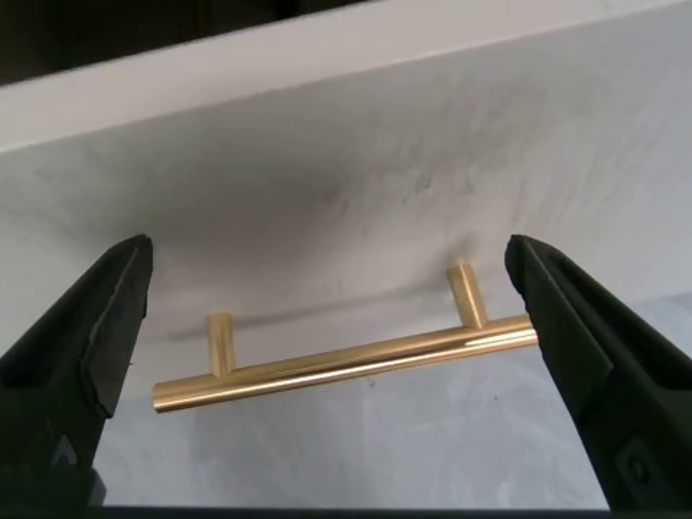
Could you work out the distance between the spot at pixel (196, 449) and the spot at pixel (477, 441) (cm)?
Around 35.6 centimetres, point to point.

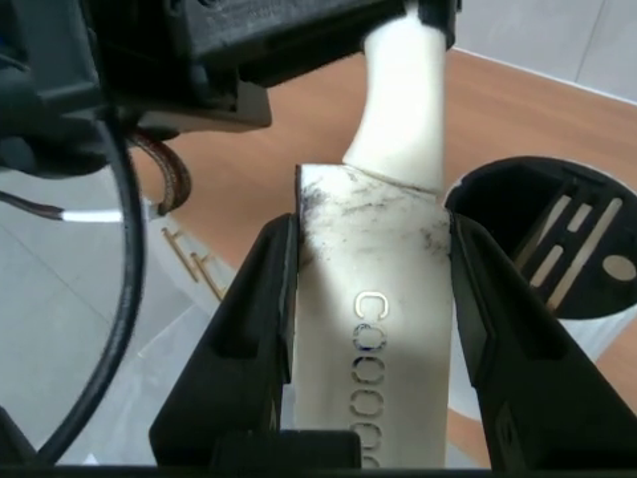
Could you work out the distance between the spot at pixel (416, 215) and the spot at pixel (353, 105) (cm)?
Around 69.5 centimetres, point to point.

